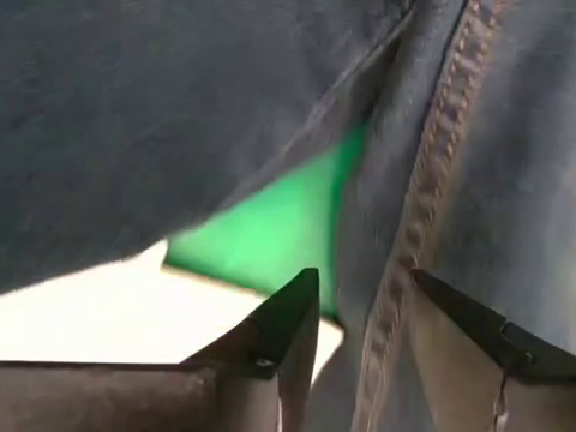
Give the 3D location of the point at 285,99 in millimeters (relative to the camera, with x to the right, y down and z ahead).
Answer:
(-1, -37, 124)

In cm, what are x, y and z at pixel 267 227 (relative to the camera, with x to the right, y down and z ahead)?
(-0.7, 0.4, 14.6)

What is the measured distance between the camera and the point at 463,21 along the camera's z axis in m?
0.122

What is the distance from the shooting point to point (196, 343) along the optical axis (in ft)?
0.517

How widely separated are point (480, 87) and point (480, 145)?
0.020 m

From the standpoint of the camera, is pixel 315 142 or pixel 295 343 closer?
pixel 295 343

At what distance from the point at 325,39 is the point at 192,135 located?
0.169ft

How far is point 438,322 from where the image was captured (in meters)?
0.077

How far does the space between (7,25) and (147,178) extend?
5.2cm

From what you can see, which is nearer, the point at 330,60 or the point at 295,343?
the point at 295,343

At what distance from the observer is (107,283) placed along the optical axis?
14.4 centimetres

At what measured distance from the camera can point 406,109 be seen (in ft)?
0.424

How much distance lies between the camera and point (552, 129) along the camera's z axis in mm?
134

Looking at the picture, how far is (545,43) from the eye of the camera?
0.419ft

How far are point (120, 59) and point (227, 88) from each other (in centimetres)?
3.1

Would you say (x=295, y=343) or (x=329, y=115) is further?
(x=329, y=115)

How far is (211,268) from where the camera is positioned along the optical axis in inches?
5.83

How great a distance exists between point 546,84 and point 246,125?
0.107m

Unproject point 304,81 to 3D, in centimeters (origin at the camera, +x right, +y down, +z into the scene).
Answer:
(0.5, -4.3, 12.3)

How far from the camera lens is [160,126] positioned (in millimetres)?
122
